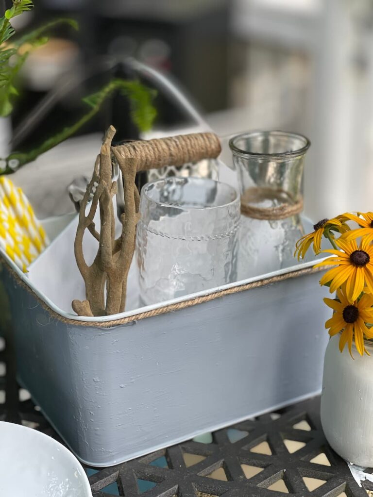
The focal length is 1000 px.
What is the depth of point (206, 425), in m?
0.87
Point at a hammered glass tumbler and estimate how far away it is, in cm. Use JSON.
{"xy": [186, 237], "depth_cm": 84.1}
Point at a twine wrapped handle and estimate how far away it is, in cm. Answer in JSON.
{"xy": [169, 150], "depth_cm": 86.2}
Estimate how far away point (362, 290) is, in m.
0.76
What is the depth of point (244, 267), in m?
0.90
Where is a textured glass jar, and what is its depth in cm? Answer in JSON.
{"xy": [269, 199], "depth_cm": 89.9}
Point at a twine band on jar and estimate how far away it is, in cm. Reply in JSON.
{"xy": [268, 211], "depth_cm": 87.9}
